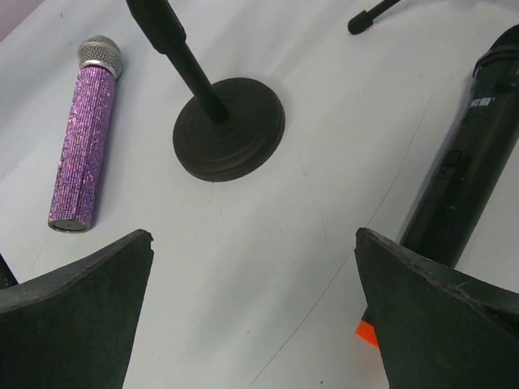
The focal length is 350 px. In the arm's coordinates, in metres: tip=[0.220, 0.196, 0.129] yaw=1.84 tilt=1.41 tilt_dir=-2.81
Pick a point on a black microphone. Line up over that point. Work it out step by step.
Black microphone: pixel (486, 134)
Where the gripper would land: (309, 296)
Offset right in the image ≈ 0.126 m
Offset up in the image ≈ 0.082 m
Image right, in the arm's axes = (cos(yaw), sin(yaw)) = (cos(1.84), sin(1.84)) = (-0.266, 0.964)
Image up, in the arm's axes = (-sin(yaw), cos(yaw)) = (-0.964, -0.266)
Move = offset right × image right + offset up × image up = 0.126 × (-0.266, 0.964) + 0.082 × (-0.964, -0.266) = (-0.113, 0.100) m
Target = tip + move = (0.220, 0.196) + (-0.113, 0.100) = (0.107, 0.296) m
Distance to move = √((-0.113)² + 0.100²) = 0.151 m
Lined up already (within 0.02 m)? 0.151 ≥ 0.02, so no
